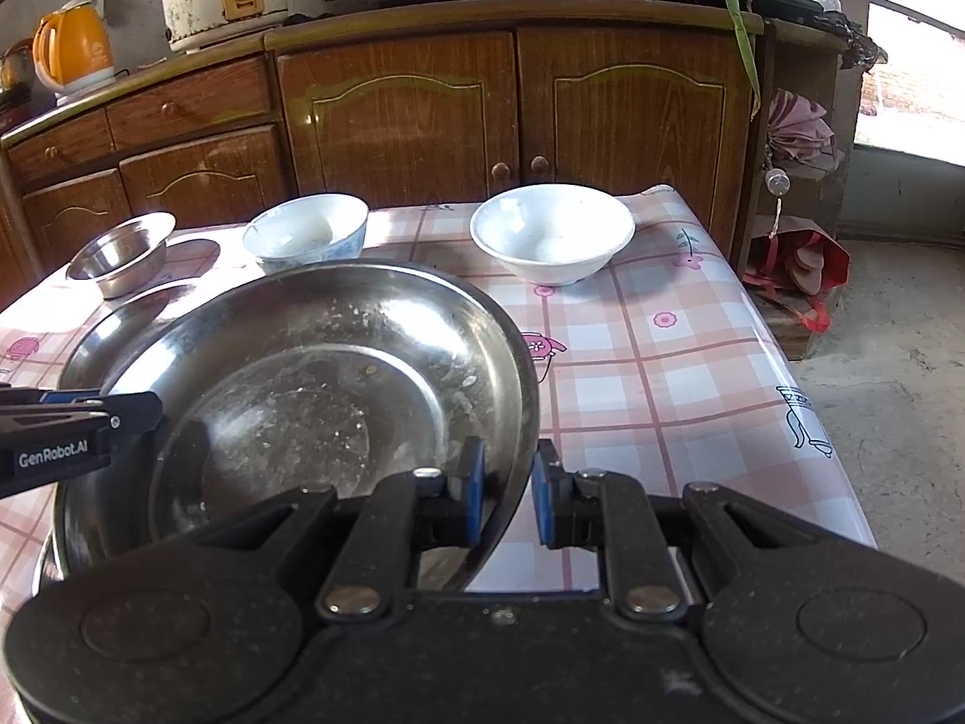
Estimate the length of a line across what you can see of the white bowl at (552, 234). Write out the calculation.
True size ≈ 14.8 cm
Edge pixels: (471, 234), (633, 234)
Apparent size = 633 - 471 = 162 px
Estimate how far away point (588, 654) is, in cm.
4.8
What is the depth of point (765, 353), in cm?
36.1
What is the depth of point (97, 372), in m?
0.39
